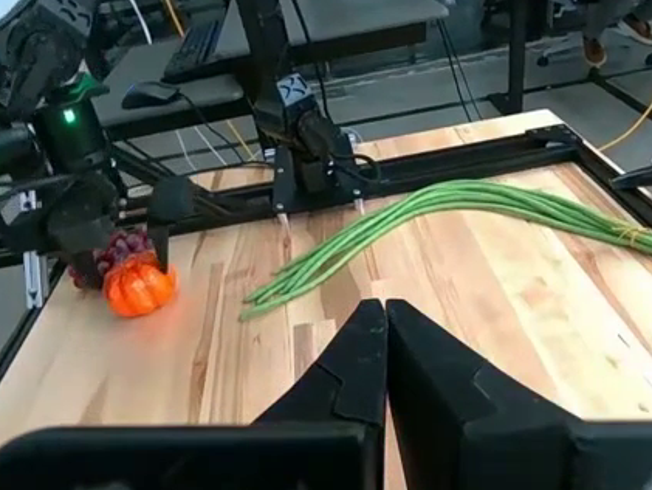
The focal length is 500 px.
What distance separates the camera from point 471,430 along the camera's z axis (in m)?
0.057

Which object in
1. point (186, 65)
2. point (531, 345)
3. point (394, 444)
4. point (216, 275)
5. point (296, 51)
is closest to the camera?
point (394, 444)

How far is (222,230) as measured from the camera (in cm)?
70.3

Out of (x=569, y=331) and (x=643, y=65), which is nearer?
(x=569, y=331)

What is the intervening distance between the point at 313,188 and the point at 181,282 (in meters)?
0.217

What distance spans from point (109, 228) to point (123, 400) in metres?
0.165

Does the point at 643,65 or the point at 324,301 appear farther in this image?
the point at 643,65

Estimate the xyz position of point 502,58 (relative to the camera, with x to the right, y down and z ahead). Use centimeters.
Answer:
(127.2, -134.4, 352.5)

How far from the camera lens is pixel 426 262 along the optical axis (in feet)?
1.873

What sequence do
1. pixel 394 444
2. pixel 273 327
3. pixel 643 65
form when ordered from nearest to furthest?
1. pixel 394 444
2. pixel 273 327
3. pixel 643 65

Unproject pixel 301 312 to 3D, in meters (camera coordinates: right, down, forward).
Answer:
(-0.026, 0.072, 0.542)

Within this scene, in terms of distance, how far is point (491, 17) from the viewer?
11.179 ft

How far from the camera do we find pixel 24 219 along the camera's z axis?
0.474 m

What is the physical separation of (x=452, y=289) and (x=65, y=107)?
0.406 metres

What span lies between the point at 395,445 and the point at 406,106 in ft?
9.804

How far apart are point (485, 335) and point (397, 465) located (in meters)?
0.153

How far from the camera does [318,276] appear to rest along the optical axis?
57.9 centimetres

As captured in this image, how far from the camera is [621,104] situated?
2.695m

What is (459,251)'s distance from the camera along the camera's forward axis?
57.5 centimetres

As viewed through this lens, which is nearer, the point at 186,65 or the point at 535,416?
the point at 535,416

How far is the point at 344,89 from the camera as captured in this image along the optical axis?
3.564m

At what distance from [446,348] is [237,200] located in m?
0.649

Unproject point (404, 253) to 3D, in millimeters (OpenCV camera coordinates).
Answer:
(94, 10, 591)
